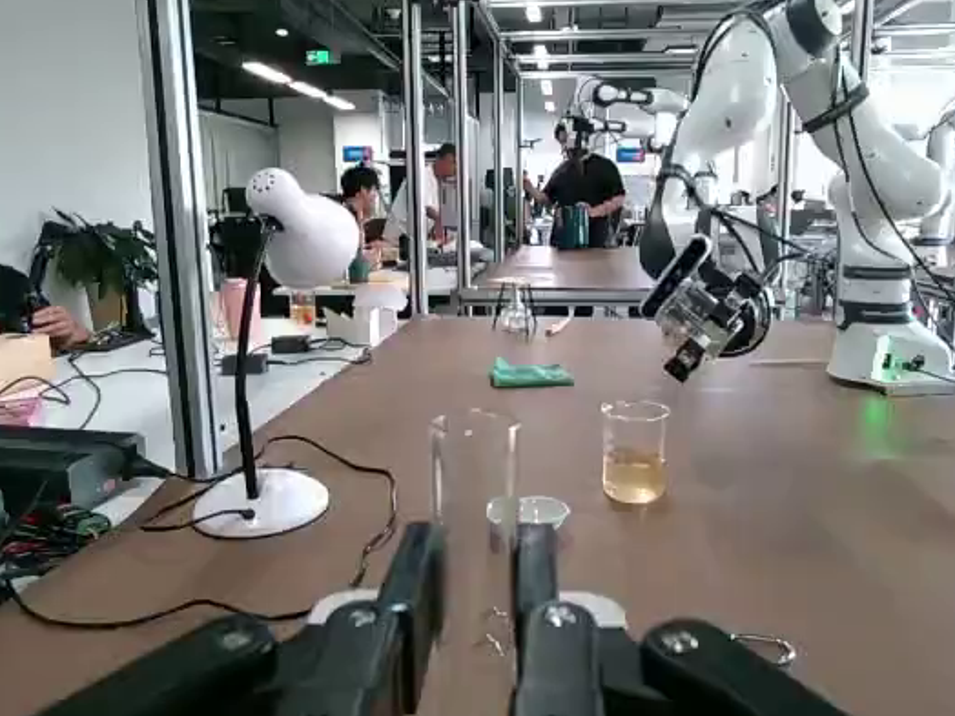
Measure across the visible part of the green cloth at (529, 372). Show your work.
Physical span ≈ 14.3 cm
Opposite edges: (491, 372), (567, 372)
Span in the image = 567 - 491 = 76 px
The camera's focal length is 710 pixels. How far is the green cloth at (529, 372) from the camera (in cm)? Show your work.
Depth = focal length * physical span / span in the image = 710 * 14.3 / 76 = 133.6 cm
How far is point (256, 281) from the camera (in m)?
0.730
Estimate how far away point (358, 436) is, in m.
0.997
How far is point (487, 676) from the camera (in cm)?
15.3
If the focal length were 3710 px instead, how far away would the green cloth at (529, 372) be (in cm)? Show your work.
Depth = focal length * physical span / span in the image = 3710 * 14.3 / 76 = 698.1 cm
